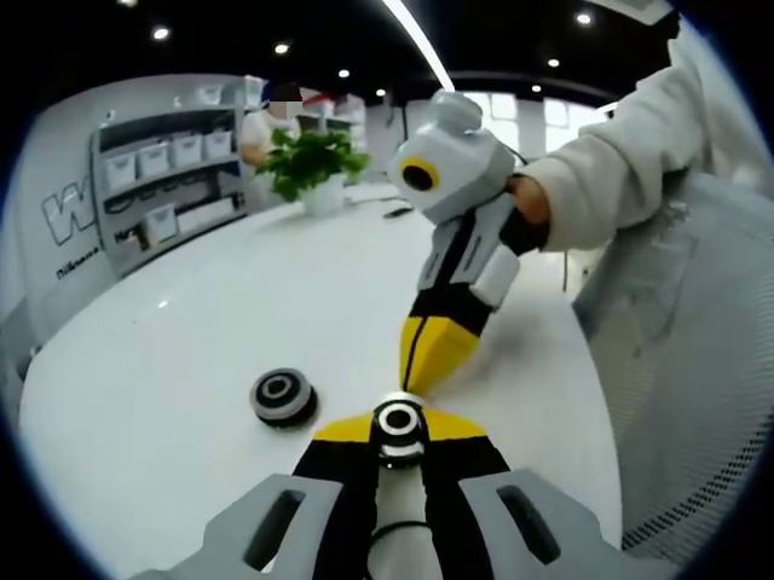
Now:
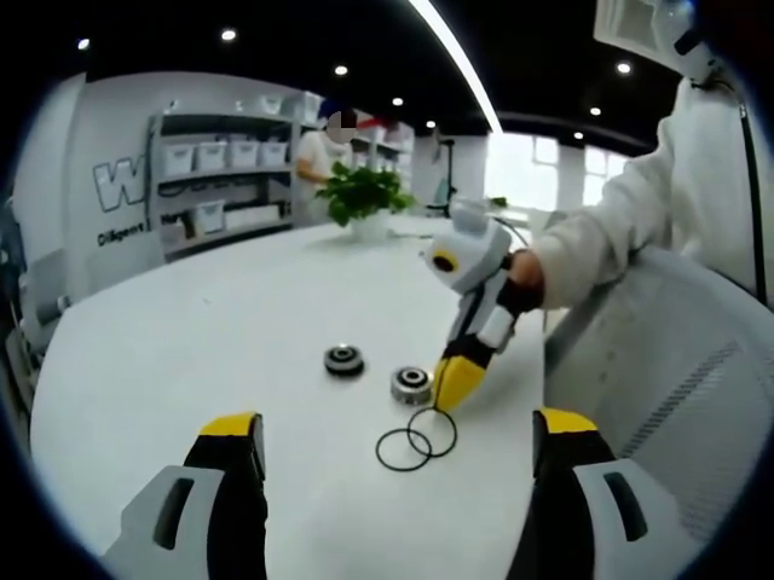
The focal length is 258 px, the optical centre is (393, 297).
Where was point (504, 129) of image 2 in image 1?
[457, 88]
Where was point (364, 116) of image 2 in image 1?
[310, 93]
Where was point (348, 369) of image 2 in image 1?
[289, 415]
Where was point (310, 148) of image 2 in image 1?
[253, 129]
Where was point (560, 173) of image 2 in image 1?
[519, 127]
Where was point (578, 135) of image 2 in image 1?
[536, 88]
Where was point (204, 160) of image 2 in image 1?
[147, 165]
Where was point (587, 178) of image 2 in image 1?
[548, 130]
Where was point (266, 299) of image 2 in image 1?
[197, 305]
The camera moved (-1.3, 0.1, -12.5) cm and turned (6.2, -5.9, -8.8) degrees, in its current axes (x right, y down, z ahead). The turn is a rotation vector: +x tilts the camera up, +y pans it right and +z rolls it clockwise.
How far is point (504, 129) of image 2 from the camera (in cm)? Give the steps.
In image 1: (457, 88)
Lens distortion: too large to triangulate
Estimated depth ≈ 413.3 cm
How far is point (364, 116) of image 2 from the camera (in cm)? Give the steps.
In image 1: (310, 93)
Lens distortion: too large to triangulate
Estimated depth ≈ 353.9 cm
